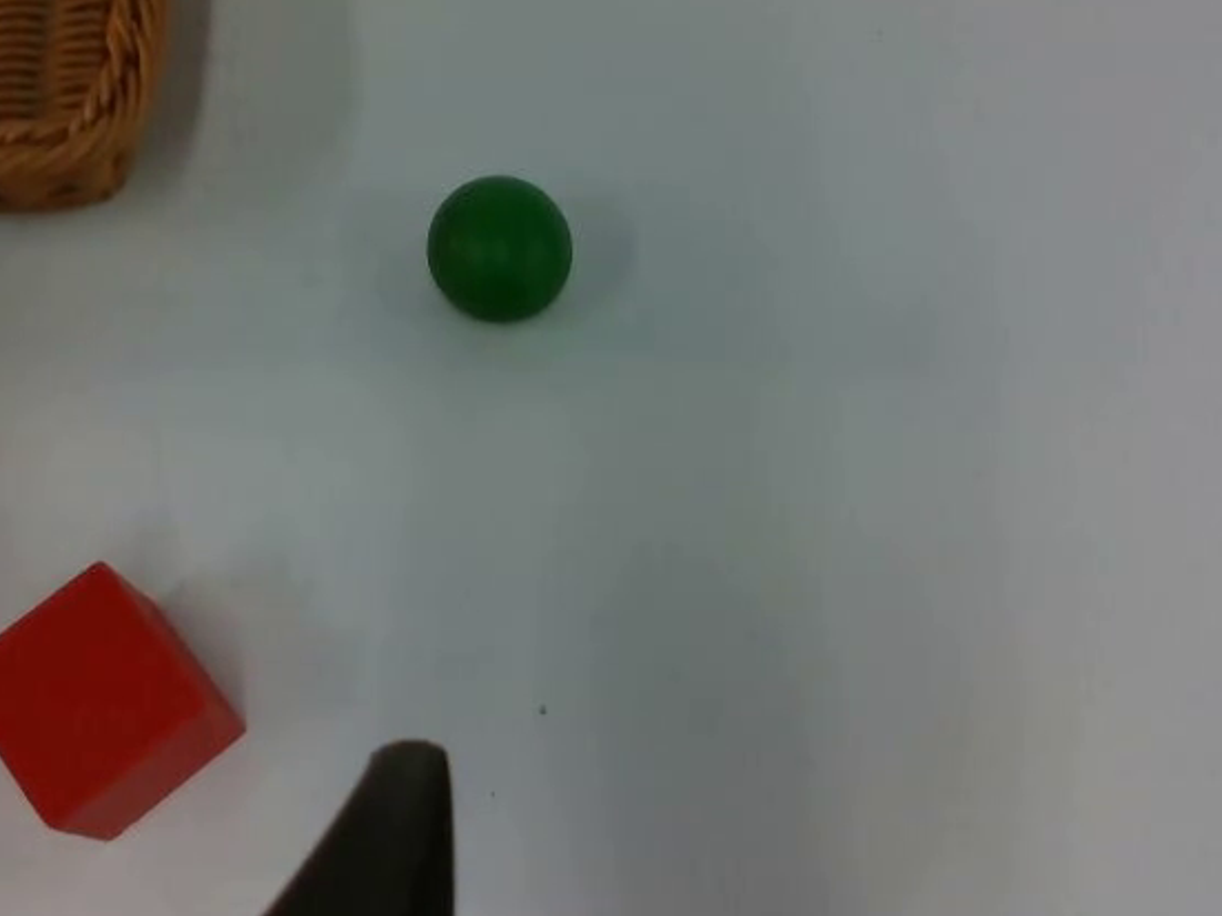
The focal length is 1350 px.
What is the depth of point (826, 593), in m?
0.396
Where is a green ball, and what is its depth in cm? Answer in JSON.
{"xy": [500, 247], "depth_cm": 39.6}
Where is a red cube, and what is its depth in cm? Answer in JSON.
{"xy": [98, 697], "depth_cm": 34.1}
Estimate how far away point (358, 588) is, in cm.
39.9
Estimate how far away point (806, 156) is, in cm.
44.6
